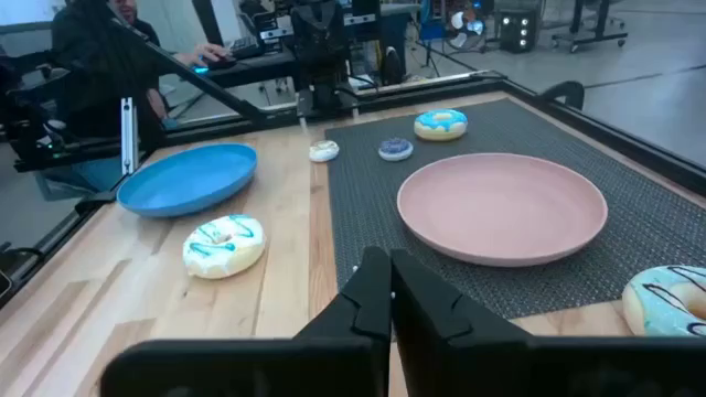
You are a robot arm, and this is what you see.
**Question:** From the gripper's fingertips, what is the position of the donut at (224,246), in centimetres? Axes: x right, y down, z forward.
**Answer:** (-13.7, 2.6, 24.0)

